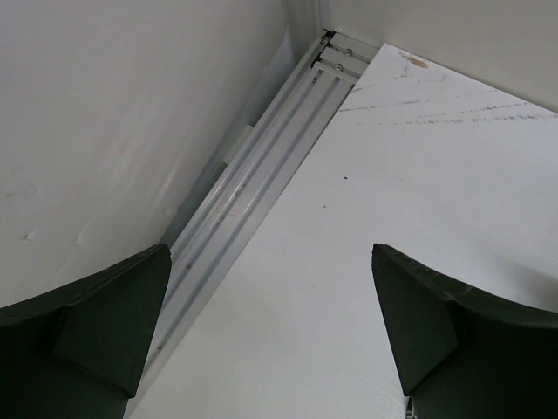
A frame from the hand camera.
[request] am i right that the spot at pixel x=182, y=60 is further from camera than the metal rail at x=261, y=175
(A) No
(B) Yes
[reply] (A)
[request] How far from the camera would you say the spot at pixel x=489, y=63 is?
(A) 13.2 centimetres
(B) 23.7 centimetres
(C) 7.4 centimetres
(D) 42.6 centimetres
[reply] (D)
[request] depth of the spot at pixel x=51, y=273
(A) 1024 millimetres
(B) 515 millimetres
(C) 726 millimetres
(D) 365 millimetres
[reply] (D)
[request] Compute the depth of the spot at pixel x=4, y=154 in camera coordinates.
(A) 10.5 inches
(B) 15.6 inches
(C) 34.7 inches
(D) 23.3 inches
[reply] (A)
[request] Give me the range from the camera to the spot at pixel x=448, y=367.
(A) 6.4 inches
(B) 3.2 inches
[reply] (B)
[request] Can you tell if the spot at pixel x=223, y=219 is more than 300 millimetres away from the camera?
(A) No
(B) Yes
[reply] (B)
